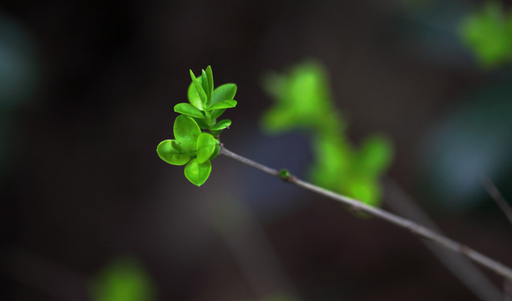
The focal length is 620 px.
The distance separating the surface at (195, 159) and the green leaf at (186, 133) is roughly 1 cm.
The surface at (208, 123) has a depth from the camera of 20 cm.
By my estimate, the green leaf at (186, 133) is 20 cm from the camera.
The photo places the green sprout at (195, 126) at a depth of 20 cm.
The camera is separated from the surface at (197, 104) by 20 cm.
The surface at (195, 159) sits 20 cm from the camera.
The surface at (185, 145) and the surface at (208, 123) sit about 1 cm from each other.
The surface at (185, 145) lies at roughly 20 cm from the camera.
